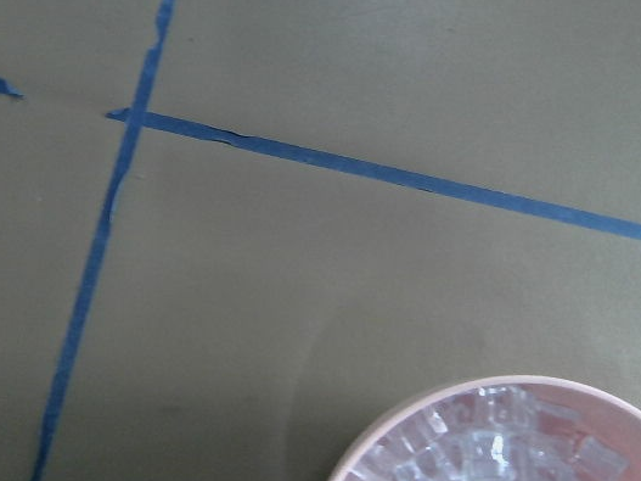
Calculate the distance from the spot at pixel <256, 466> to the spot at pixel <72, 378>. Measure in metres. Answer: 0.125 m
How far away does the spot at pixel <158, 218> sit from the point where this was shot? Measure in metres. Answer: 0.352 m
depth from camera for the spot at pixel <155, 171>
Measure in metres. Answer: 0.353 m
